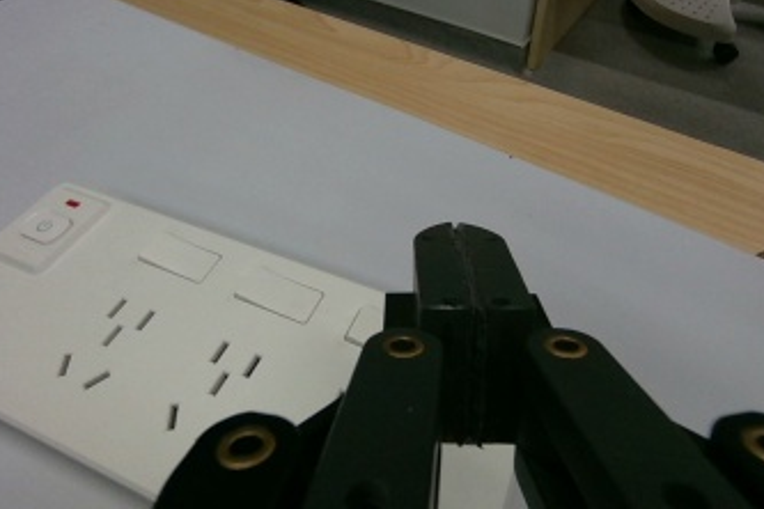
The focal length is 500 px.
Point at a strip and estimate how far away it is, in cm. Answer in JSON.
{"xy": [134, 338], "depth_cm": 16.7}
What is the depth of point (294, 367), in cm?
15.9
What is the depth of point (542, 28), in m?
1.325
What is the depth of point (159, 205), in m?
0.241
